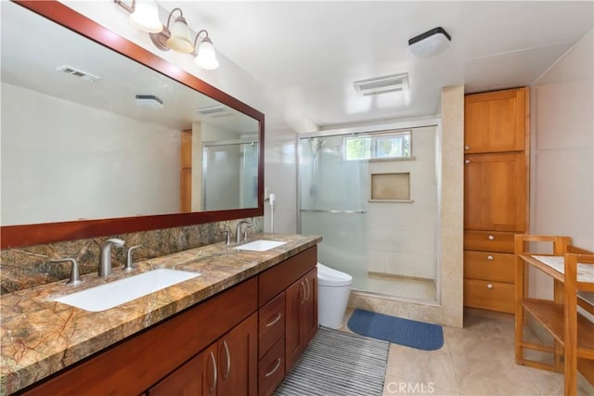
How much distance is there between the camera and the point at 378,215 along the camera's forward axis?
352 centimetres

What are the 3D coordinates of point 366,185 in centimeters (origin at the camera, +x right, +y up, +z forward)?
(75, 14, 281)

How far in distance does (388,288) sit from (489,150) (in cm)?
176

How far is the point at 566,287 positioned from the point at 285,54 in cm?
211

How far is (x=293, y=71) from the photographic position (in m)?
2.10

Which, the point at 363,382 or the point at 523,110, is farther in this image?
the point at 523,110

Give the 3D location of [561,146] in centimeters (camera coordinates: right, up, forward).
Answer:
(194, 37, 191)

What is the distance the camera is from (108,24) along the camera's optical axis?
1123 mm

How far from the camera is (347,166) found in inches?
114

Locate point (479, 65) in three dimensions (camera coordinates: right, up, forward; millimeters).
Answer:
(1393, 1014, 1987)

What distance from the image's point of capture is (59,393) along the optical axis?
550mm

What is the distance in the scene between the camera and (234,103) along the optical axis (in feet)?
6.22

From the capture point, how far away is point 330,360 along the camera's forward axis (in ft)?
6.15

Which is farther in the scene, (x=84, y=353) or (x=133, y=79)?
(x=133, y=79)

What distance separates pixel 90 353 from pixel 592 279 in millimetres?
2049

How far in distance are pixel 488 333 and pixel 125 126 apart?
9.95 feet

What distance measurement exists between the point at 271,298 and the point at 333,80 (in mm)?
1827

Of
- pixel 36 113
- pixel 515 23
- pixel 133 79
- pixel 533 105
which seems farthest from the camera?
pixel 533 105

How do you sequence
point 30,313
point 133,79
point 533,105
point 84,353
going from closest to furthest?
point 84,353
point 30,313
point 133,79
point 533,105

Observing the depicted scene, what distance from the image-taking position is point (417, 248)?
333cm

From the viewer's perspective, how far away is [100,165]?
112 cm

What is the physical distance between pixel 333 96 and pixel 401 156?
51.6 inches

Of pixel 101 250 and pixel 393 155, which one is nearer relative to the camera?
pixel 101 250
